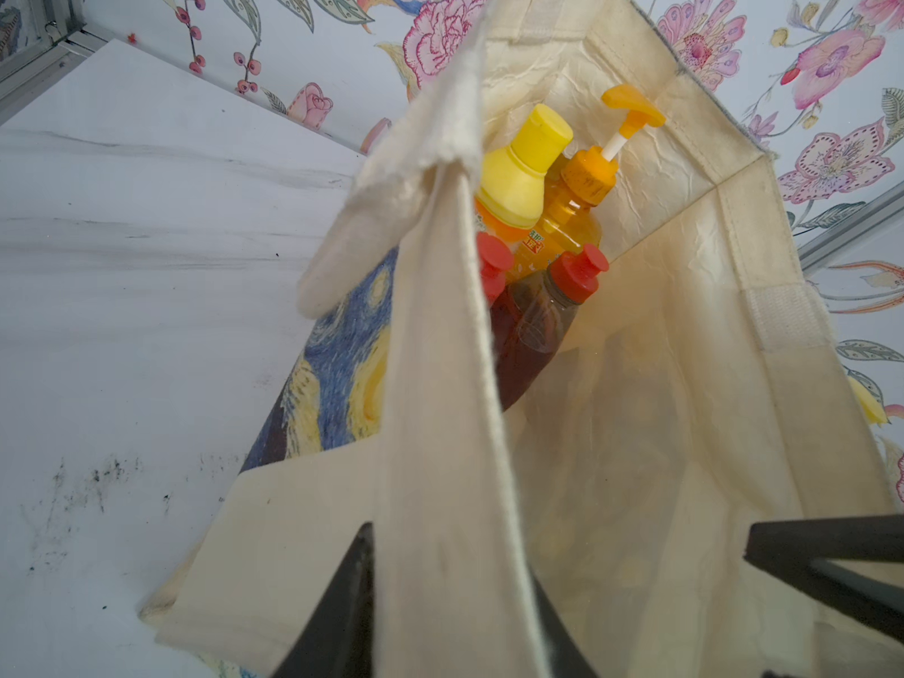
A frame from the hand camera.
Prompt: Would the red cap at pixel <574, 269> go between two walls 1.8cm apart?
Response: No

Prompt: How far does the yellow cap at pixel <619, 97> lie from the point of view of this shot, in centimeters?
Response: 21.9

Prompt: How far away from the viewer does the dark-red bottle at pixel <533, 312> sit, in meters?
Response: 0.237

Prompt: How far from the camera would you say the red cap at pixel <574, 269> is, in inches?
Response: 8.8

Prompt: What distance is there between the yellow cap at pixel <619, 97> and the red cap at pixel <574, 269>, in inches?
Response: 3.8

